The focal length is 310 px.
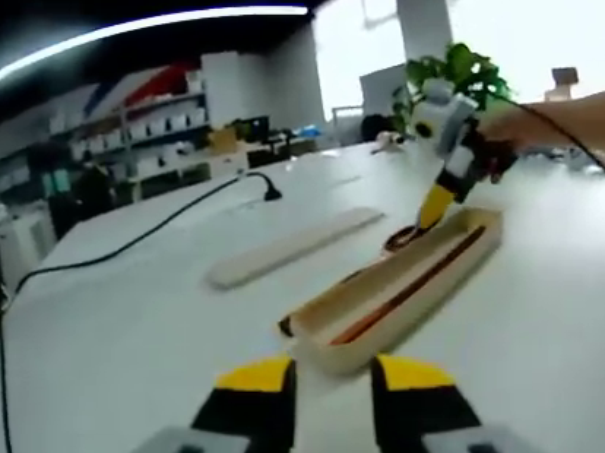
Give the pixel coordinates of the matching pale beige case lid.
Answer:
(297, 246)

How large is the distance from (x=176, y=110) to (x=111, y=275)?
4799 millimetres

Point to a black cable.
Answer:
[132, 246]

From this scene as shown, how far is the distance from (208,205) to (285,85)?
4.695 m

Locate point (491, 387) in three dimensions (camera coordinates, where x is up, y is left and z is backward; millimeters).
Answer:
(-85, -95, -119)

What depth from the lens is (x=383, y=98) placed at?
2649 mm

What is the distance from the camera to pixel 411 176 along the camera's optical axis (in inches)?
24.10

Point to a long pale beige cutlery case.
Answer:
[398,295]

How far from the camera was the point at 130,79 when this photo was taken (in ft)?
13.176

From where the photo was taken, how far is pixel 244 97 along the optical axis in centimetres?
488.2

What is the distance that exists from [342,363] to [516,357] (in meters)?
0.101

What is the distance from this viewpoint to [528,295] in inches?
6.92

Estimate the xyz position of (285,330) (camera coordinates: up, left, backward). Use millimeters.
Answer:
(-73, 13, -205)

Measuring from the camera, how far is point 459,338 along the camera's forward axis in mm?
162

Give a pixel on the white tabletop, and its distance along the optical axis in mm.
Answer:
[124, 332], 232 mm

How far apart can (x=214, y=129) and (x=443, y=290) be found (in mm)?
5046

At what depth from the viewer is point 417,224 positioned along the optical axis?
30.0 centimetres

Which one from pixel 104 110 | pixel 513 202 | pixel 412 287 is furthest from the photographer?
pixel 104 110

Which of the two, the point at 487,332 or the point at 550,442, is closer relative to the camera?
the point at 550,442

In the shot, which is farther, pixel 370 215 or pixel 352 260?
pixel 370 215

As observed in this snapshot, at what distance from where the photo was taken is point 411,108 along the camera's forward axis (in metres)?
0.943
